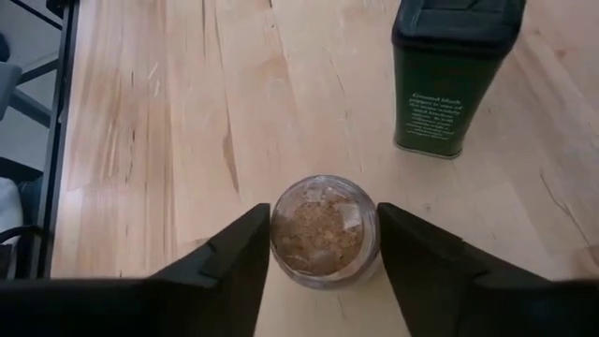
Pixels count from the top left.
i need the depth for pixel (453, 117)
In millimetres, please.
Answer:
112 mm
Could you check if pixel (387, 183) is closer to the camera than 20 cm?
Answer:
yes
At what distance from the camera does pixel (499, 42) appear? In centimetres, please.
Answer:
8 cm
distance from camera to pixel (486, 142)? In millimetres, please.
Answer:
145 mm
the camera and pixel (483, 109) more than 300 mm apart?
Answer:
no
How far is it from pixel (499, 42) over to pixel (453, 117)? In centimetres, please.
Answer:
4 cm
